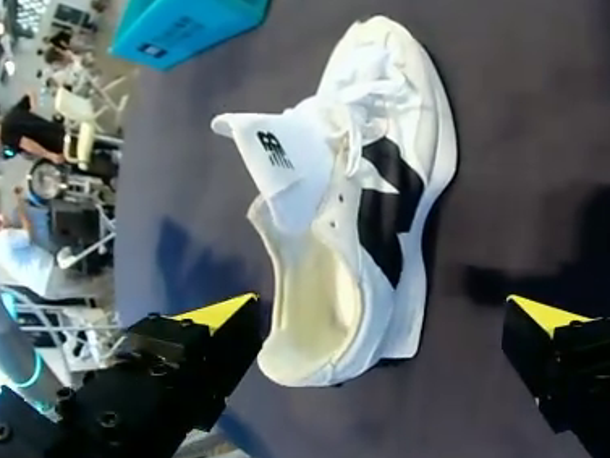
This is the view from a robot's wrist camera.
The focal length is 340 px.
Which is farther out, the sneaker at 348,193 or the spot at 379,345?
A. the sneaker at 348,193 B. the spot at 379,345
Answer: B
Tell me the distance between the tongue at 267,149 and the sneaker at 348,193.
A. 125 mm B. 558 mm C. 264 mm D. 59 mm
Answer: D
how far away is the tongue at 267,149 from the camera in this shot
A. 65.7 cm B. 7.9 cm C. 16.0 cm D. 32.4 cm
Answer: C
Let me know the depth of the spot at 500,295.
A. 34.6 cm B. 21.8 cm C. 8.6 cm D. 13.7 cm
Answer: B
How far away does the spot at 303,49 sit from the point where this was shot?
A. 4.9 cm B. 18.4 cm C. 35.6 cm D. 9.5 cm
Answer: C
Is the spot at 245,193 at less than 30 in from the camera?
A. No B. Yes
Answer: B
